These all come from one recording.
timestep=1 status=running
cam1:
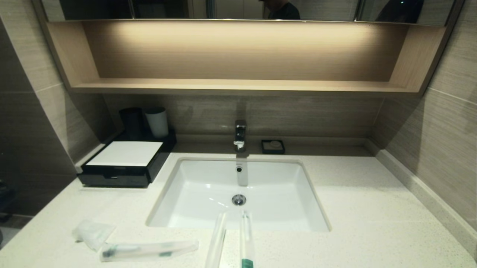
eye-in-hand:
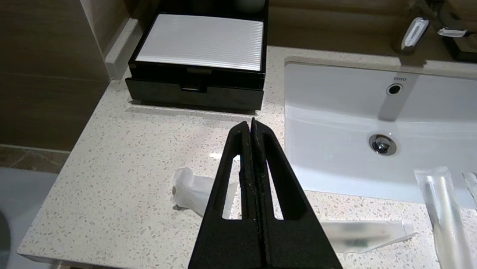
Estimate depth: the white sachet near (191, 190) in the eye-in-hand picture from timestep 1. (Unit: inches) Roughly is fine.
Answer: 14
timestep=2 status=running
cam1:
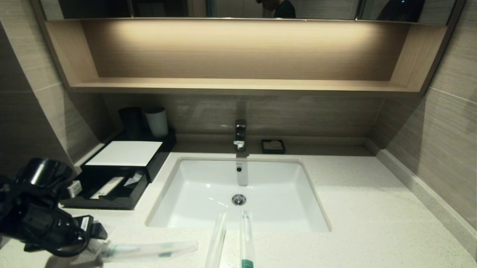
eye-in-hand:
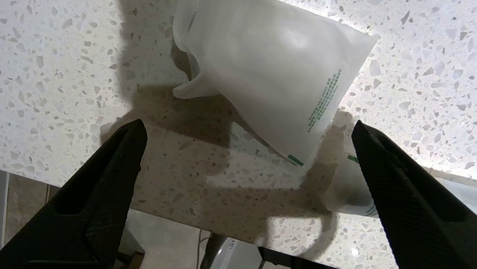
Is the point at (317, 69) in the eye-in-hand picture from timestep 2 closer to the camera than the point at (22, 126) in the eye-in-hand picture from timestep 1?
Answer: Yes
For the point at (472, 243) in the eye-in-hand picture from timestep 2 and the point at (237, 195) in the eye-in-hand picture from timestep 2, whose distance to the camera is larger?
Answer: point at (237, 195) in the eye-in-hand picture from timestep 2
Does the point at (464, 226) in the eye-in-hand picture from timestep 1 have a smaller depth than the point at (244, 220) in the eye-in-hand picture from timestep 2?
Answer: No
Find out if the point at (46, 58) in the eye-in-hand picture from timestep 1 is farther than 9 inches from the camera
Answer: Yes
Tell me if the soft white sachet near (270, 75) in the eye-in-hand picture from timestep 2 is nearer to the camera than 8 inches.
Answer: Yes
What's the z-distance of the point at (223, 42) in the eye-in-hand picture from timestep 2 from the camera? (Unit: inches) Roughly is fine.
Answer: 4
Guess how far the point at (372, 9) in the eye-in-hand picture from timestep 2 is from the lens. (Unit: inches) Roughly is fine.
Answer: 5
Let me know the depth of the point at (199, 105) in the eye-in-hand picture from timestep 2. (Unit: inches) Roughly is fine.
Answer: 6
